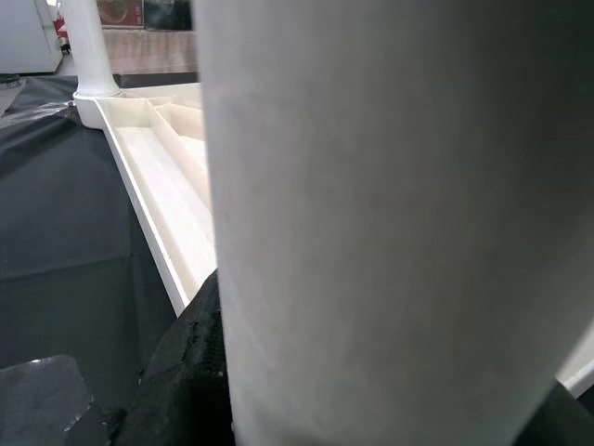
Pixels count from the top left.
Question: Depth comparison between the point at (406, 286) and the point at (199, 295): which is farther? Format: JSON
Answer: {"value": "point at (199, 295)"}

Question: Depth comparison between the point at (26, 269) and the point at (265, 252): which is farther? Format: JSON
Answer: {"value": "point at (26, 269)"}

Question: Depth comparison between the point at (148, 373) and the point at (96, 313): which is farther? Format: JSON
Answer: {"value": "point at (96, 313)"}

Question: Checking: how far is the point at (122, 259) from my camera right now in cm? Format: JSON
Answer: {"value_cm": 26.5}

